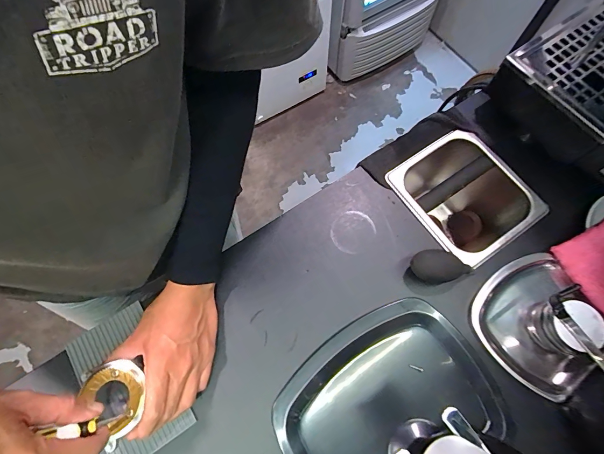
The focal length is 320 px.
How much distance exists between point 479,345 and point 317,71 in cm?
144.4

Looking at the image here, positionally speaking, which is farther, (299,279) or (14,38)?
(299,279)

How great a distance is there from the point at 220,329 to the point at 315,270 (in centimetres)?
14.2

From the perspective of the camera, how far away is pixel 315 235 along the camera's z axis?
1.456 ft

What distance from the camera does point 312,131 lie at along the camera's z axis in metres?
1.689

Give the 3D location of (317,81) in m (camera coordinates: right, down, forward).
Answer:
(0.077, -0.708, 1.545)

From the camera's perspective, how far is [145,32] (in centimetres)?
18.0

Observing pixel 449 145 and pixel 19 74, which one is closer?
pixel 19 74

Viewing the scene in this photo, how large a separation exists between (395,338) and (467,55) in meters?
1.979

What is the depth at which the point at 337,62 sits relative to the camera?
1.599m

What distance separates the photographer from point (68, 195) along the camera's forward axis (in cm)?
24.4

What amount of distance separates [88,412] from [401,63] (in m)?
1.968

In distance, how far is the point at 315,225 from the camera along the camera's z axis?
448 mm

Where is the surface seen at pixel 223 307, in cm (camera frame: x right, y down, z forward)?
(-9.9, 10.1, 40.1)

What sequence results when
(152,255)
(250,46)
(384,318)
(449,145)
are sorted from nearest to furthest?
(250,46) → (152,255) → (384,318) → (449,145)

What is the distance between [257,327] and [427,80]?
72.18 inches

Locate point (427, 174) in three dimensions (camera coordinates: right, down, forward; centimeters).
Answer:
(24.6, -10.2, 62.1)

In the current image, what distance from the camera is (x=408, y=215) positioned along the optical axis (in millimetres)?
452

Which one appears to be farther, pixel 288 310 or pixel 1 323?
pixel 1 323

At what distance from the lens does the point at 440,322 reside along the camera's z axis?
0.394m

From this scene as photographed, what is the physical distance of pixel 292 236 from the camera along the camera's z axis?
17.28 inches

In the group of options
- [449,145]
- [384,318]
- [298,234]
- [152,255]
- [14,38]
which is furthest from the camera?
[449,145]

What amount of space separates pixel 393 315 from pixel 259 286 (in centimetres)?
17.4
